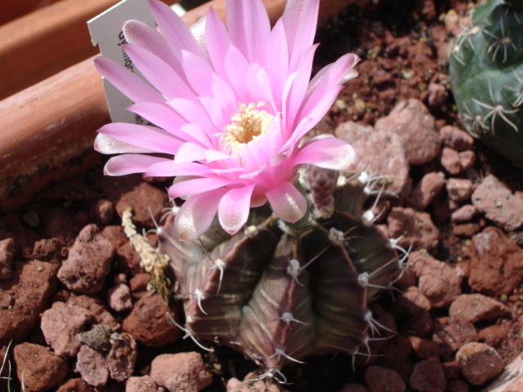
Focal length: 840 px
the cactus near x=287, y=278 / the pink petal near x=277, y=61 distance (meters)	0.041
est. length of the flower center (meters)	0.010
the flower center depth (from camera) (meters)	0.159
